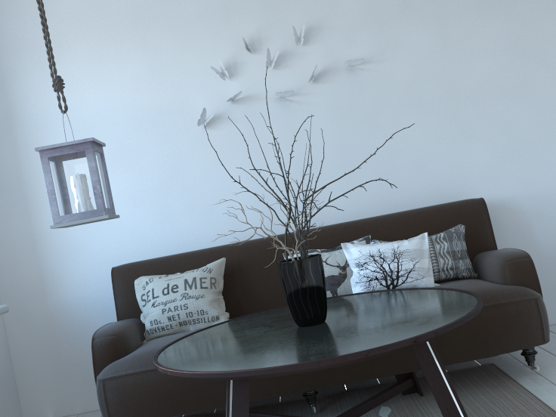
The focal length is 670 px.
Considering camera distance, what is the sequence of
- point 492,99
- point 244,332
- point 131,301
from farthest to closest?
point 492,99
point 131,301
point 244,332

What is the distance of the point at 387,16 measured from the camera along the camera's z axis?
13.0 ft

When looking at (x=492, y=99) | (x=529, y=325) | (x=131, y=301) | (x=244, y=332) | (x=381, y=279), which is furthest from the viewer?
(x=492, y=99)

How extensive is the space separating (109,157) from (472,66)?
7.24ft

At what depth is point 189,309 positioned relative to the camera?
11.4 feet

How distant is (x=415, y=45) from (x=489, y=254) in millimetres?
1336

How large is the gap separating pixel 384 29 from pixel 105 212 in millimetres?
2154

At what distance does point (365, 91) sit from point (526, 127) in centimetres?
97

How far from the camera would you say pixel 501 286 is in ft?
10.2

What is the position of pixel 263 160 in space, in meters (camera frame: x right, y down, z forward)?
(-0.09, -0.28, 3.97)

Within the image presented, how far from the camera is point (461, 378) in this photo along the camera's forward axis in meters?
3.23

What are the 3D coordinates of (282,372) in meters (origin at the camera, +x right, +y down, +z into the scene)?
(0.02, 0.51, 2.06)

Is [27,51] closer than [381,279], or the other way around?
[381,279]

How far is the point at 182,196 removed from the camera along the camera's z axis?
3975mm

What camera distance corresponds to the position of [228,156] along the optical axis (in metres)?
3.97

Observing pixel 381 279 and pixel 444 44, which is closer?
pixel 381 279

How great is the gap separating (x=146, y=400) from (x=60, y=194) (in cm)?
102

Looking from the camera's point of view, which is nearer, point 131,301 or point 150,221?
point 131,301

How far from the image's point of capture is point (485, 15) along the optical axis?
395 cm

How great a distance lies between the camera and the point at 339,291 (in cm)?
345

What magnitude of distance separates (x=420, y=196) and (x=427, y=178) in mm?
116

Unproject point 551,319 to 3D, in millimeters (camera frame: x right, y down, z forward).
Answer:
(1621, 662, 3949)

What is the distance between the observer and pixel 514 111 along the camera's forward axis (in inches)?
156
